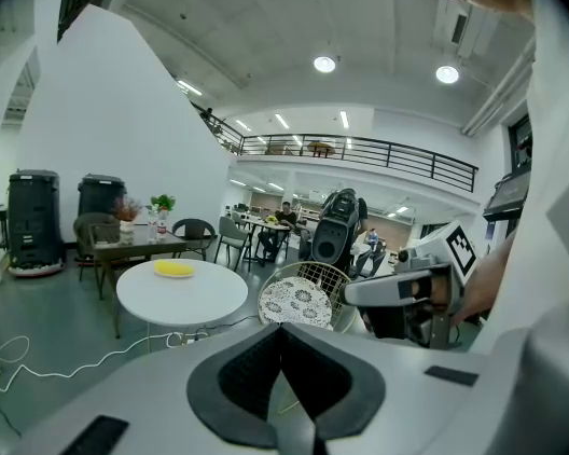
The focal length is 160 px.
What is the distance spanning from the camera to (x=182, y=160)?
267.1cm

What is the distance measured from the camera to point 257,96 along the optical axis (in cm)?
460.7

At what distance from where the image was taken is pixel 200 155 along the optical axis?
120.51 inches

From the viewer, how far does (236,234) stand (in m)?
2.140

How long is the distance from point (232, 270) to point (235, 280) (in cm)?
184.7

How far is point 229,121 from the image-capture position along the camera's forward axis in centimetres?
561.8

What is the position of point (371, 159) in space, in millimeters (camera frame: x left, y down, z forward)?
(-2375, -1913, 4112)

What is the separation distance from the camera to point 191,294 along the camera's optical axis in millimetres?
484

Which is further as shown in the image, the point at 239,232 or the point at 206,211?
the point at 206,211

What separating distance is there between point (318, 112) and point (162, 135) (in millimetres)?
4518

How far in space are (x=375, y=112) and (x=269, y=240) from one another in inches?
188.01

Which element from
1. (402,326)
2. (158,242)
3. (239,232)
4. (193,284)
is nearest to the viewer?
(402,326)

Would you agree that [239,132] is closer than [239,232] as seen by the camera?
No

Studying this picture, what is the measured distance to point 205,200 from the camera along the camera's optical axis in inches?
133.85

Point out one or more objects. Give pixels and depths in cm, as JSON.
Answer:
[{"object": "corn cob", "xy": [176, 271], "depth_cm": 56.6}]

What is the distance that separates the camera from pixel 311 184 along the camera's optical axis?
508.8cm

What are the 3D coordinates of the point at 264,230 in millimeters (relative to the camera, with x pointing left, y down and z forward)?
(405, 52, 3308)

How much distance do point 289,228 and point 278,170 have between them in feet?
8.693
